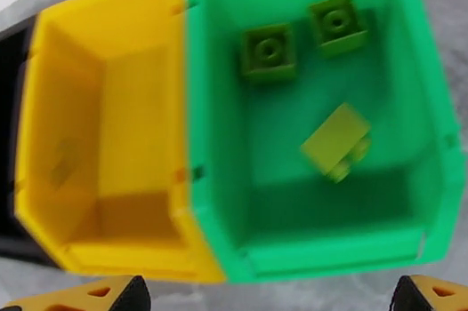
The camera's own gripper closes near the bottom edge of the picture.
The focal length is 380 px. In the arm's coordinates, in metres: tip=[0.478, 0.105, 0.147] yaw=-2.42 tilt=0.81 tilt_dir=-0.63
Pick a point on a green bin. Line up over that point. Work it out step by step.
Green bin: at (435, 132)
Where the gripper would land: (315, 263)
Error right in the image ≈ 0.059 m
Error up in the image ≈ 0.056 m
Image right, in the arm's axes = (cos(yaw), sin(yaw)) = (cos(-2.42), sin(-2.42)) = (-0.751, -0.661)
Image up, in the arm's axes = (-sin(yaw), cos(yaw)) = (0.661, -0.751)
Move = error right × image right + error up × image up = 0.059 × (-0.751, -0.661) + 0.056 × (0.661, -0.751) = (-0.007, -0.081) m
New position = tip + move = (0.478, 0.105) + (-0.007, -0.081) = (0.471, 0.024) m
Length of the move = √((-0.007)² + (-0.081)²) = 0.081 m
Lined up to begin with (within 0.02 m)? 0.081 ≥ 0.02, so no
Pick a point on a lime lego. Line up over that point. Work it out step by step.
Lime lego: at (335, 142)
Where the gripper would land: (315, 263)
Error right in the image ≈ 0.013 m
Error up in the image ≈ 0.060 m
Image right, in the arm's axes = (cos(yaw), sin(yaw)) = (cos(-2.42), sin(-2.42)) = (-0.751, -0.661)
Image up, in the arm's axes = (-sin(yaw), cos(yaw)) = (0.661, -0.751)
Move = error right × image right + error up × image up = 0.013 × (-0.751, -0.661) + 0.060 × (0.661, -0.751) = (0.030, -0.054) m
New position = tip + move = (0.478, 0.105) + (0.030, -0.054) = (0.508, 0.051) m
Length of the move = √(0.030² + (-0.054)²) = 0.062 m
Lined up to begin with (within 0.02 m)? 0.062 ≥ 0.02, so no
